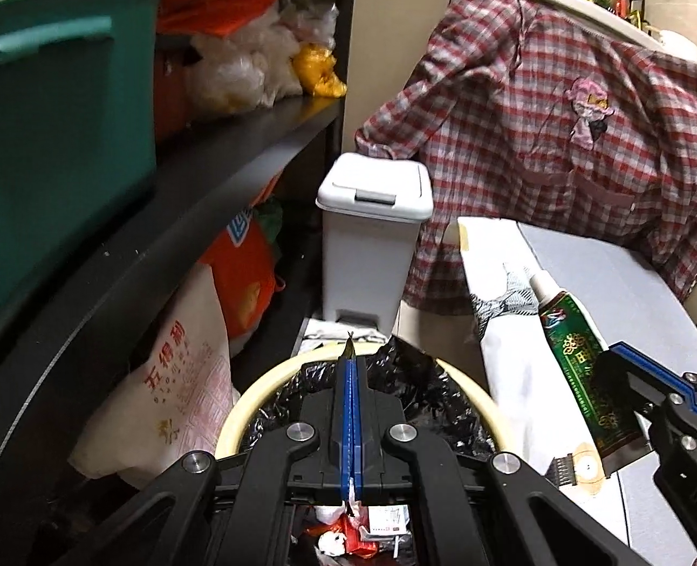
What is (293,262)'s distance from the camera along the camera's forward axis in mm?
767

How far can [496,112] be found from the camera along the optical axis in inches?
22.57

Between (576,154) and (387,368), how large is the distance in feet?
2.067

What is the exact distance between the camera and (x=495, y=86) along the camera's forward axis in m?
0.530

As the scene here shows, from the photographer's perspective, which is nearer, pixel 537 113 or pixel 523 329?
pixel 523 329

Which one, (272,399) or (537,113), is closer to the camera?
(272,399)

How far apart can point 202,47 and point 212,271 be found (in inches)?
11.26

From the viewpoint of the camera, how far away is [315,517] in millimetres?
348

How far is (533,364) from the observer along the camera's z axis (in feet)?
1.034

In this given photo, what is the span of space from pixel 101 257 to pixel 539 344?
416 mm

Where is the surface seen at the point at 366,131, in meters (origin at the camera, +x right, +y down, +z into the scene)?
(0.036, -0.315, 0.640)

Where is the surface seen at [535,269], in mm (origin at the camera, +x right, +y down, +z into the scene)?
(286, -21, 450)

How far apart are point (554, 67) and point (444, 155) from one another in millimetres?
334

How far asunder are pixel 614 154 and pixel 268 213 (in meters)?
0.744

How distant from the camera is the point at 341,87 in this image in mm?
579

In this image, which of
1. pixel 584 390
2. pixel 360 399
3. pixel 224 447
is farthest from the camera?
pixel 224 447

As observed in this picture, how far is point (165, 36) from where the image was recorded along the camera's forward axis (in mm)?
208

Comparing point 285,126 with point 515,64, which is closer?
point 285,126

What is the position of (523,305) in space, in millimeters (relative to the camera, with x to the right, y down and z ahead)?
(223, 29, 382)

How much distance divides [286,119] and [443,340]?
0.580 metres

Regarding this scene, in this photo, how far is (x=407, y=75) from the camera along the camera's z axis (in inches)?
22.85

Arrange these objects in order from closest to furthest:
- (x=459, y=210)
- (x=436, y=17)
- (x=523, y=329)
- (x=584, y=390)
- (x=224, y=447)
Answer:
(x=584, y=390) → (x=224, y=447) → (x=523, y=329) → (x=436, y=17) → (x=459, y=210)

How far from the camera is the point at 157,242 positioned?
0.170m
